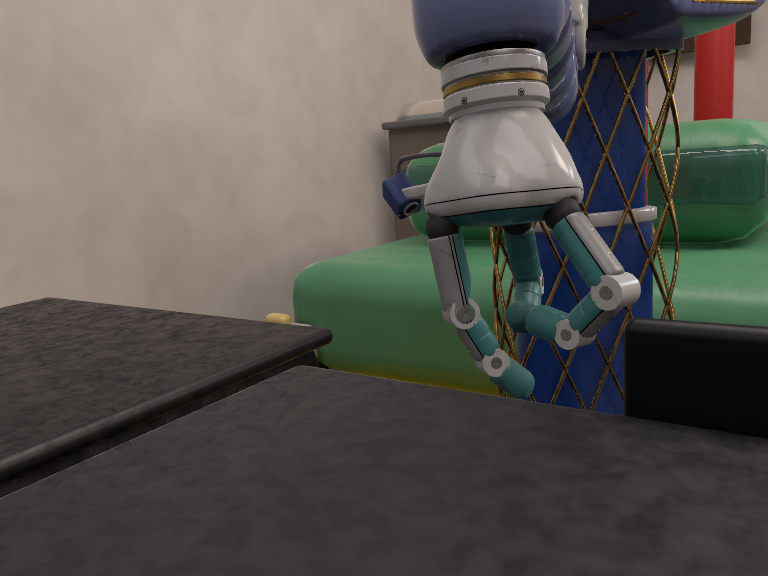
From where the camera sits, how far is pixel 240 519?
0.737 m

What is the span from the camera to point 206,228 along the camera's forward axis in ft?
13.345

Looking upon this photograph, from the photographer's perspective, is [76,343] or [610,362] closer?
[610,362]

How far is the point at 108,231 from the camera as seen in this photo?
352.5 cm

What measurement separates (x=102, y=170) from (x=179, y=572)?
324.4 cm

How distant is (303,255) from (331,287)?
5.251ft

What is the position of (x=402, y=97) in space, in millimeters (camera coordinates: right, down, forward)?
(164, -1687, 5776)

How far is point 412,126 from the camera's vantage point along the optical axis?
514.9 centimetres

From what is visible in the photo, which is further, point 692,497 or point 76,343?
point 76,343

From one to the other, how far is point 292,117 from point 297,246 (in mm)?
919

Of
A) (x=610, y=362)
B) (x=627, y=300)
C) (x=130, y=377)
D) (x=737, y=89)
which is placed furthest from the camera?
(x=737, y=89)

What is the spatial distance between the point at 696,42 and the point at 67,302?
412.0cm

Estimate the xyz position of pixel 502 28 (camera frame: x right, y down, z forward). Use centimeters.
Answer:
(6.0, -13.2, 33.3)

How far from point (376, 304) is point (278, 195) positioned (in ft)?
5.844

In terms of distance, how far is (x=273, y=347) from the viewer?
4.664ft

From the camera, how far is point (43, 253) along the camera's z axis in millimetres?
3243

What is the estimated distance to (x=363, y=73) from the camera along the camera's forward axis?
17.377ft

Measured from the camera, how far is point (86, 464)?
0.910 metres

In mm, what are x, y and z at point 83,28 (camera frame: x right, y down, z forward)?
(-1545, -1334, 3353)

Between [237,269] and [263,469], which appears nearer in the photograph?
[263,469]

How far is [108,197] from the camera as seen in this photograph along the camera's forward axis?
351.5 centimetres

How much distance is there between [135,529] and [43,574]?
99 mm

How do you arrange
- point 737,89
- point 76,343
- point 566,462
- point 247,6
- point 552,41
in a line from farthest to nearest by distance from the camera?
point 737,89, point 247,6, point 76,343, point 566,462, point 552,41
